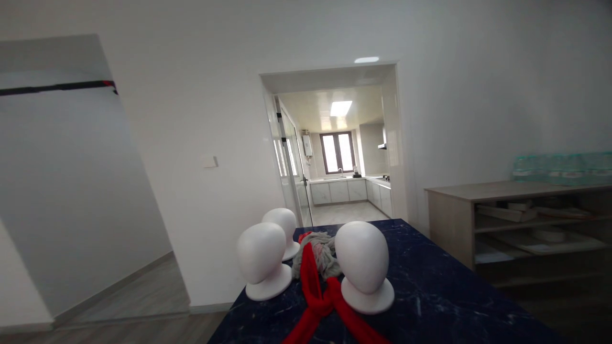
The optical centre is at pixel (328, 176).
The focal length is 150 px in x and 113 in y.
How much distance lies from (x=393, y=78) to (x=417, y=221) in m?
1.267

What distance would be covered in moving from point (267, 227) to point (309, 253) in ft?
0.892

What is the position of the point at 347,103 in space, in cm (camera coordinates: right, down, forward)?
(27.2, -139.4, 215.5)

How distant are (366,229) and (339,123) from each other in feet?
13.122

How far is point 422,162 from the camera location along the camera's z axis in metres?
0.996

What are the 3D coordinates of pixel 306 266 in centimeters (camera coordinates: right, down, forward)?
(-9.0, 46.8, 59.1)

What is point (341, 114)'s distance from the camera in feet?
8.182

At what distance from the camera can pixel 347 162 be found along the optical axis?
13.994 ft

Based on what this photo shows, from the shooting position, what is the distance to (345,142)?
417.4cm

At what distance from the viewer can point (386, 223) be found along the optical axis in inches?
39.64

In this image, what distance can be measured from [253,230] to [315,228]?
0.610m

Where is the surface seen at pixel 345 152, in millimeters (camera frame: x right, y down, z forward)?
(468, -885, 4242)

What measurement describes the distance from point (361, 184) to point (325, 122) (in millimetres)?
2283

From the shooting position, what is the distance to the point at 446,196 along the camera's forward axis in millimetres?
902

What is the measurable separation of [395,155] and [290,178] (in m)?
0.866

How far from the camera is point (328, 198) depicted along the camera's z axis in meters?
4.050

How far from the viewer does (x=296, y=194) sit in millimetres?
1350

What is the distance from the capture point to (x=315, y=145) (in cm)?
425.1
